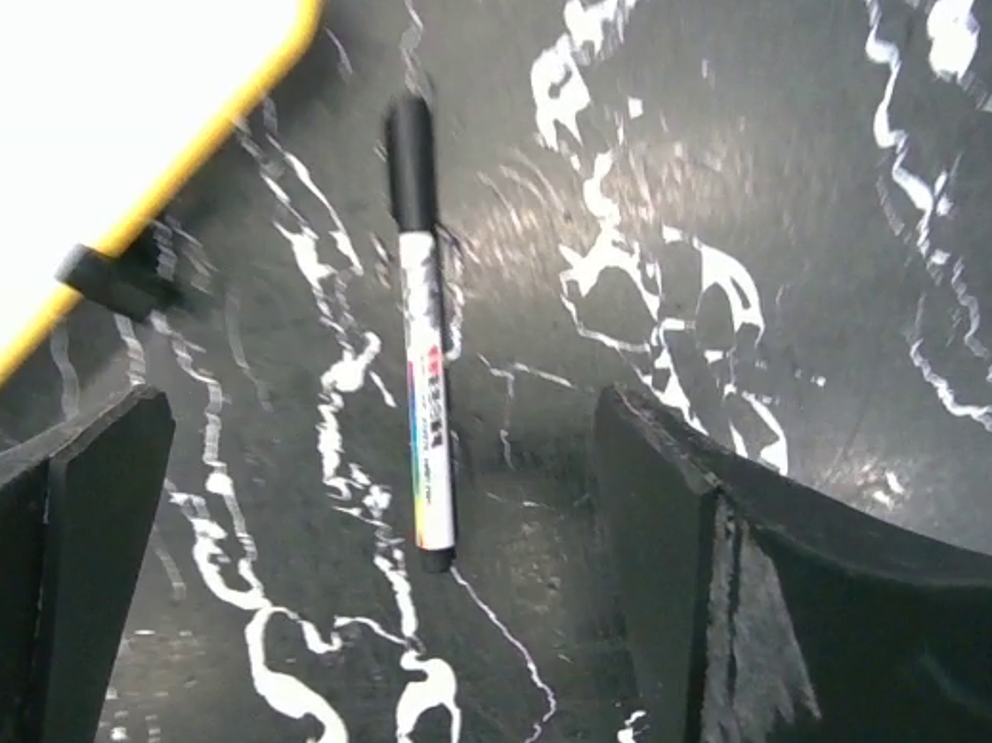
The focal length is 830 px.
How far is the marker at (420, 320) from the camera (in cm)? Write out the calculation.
Actual size ~ 14.2 cm
Edge pixels: (406, 96), (436, 572)
Size in the image = sqrt((436 - 406)**2 + (572 - 96)**2) = 477 px
Depth = focal length * actual size / size in the image = 830 * 14.2 / 477 = 24.7 cm
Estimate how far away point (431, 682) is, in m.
0.250
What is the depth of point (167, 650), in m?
0.271
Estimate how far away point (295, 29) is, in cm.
23.4
